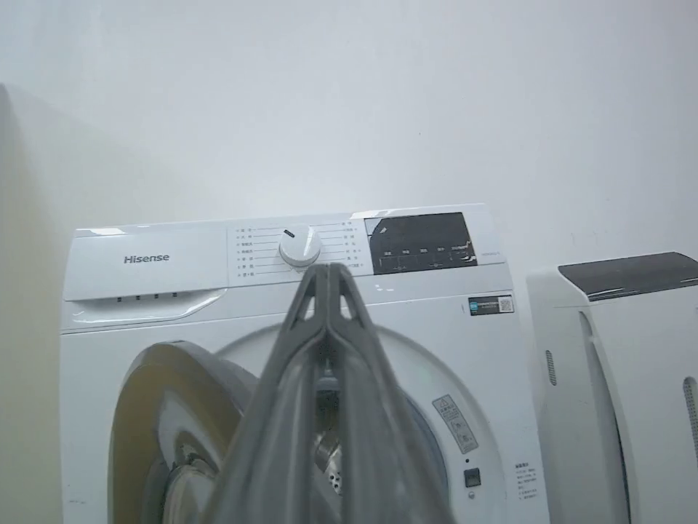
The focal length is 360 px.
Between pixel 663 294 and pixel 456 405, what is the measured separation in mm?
578

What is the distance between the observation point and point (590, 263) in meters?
0.83

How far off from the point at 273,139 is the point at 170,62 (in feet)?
1.25

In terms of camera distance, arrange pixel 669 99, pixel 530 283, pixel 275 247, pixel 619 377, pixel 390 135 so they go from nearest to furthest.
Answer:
pixel 275 247, pixel 619 377, pixel 530 283, pixel 390 135, pixel 669 99

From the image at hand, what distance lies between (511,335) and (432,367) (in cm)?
11.9

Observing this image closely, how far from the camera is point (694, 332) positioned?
73.1cm

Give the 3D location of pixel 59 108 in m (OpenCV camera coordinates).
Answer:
(-0.813, -0.430, 0.920)

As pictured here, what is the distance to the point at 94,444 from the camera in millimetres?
396

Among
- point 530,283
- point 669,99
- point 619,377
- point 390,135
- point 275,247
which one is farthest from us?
point 669,99

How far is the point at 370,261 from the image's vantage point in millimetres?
493

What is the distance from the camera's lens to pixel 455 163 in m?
1.09

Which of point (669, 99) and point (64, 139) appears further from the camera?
point (669, 99)

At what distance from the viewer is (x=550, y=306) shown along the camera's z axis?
0.83 meters

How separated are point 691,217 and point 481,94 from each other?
84.0cm

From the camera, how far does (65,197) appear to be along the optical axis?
0.90 meters

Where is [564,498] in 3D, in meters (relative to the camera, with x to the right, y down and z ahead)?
(0.512, 0.564, 0.848)

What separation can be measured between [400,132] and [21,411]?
1262 millimetres

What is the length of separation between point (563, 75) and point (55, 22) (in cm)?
160.8

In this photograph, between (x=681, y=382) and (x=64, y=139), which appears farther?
(x=64, y=139)

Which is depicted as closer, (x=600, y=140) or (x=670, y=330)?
(x=670, y=330)

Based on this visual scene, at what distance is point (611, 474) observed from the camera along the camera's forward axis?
71.7 centimetres

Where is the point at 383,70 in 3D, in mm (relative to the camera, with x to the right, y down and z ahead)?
(105, -598, 1089)

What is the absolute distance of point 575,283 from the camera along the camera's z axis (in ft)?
2.49
